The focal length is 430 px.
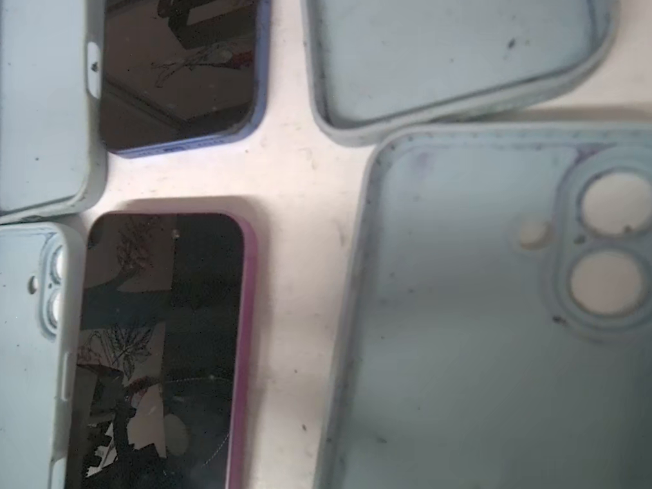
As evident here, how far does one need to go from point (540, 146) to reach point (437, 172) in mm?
25

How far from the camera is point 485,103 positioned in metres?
0.13

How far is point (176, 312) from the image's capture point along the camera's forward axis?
0.455 feet

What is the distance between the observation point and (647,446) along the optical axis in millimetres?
108

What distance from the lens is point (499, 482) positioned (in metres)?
0.11

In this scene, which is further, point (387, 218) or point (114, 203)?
point (114, 203)

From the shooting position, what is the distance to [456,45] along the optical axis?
13.6cm

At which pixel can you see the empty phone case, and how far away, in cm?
(504, 403), 11.6 cm

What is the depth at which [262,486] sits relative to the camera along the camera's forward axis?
12.9 centimetres

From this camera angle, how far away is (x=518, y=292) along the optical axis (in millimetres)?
120

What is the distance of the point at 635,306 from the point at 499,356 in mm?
30

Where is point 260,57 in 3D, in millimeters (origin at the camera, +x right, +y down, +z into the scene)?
(-23, -58, 150)

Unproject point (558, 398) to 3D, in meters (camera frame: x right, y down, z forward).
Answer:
(0.055, 0.035, 0.113)

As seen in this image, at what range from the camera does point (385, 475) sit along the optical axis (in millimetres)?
120

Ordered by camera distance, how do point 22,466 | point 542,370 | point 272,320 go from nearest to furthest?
point 542,370 < point 272,320 < point 22,466

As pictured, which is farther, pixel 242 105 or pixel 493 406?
pixel 242 105

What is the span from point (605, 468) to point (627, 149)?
0.231 feet

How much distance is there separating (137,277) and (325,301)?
68 mm
